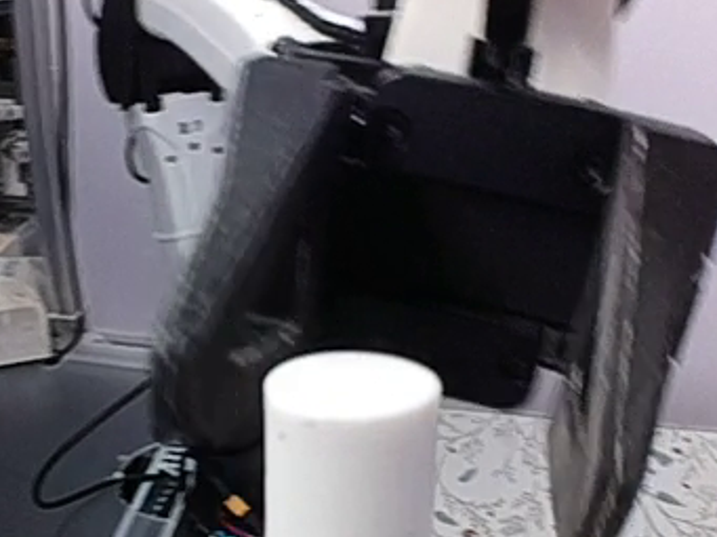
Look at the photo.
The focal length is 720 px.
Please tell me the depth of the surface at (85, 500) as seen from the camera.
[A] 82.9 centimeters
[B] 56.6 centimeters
B
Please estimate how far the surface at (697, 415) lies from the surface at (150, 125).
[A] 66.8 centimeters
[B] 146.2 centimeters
A
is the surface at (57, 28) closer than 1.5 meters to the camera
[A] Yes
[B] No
A
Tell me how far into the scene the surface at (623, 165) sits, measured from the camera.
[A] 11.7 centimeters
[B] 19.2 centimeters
A
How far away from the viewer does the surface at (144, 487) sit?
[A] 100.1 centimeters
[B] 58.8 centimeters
B
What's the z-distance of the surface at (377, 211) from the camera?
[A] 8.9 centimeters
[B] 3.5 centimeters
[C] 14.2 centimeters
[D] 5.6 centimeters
C
